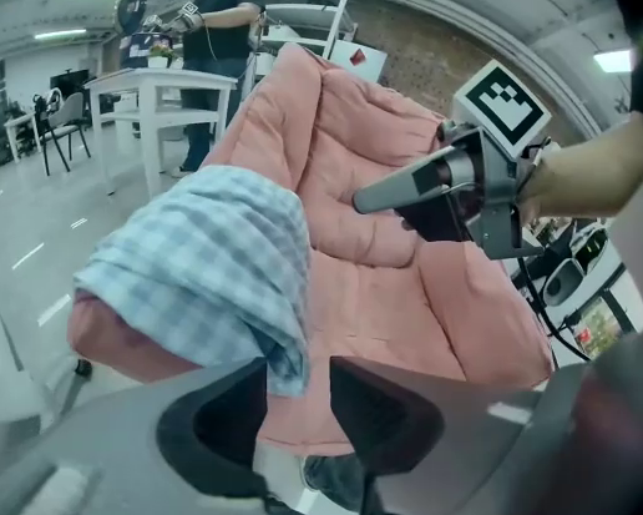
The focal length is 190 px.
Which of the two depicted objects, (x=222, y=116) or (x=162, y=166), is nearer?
(x=222, y=116)

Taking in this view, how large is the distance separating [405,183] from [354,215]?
35.1cm

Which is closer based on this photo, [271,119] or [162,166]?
[271,119]

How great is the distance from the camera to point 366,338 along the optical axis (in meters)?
0.32

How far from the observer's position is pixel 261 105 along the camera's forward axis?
28.5 centimetres

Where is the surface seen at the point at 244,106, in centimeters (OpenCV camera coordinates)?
(-13.1, -27.9, 27.3)

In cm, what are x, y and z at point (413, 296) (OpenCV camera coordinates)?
(21.4, 8.8, 41.8)

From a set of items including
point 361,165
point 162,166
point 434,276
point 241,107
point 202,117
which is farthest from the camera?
point 162,166

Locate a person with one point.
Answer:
(221,28)

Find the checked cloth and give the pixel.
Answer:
[204, 278]

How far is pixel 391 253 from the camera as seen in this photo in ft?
1.62

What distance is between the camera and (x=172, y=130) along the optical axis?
165.6 centimetres

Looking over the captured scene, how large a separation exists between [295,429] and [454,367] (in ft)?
0.98

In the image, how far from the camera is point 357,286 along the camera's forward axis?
432 mm

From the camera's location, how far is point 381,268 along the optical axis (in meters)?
0.49

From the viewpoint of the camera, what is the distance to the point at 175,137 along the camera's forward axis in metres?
1.76

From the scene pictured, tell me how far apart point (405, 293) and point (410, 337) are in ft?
0.37

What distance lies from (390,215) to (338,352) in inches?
15.17

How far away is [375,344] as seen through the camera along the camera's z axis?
31.5cm
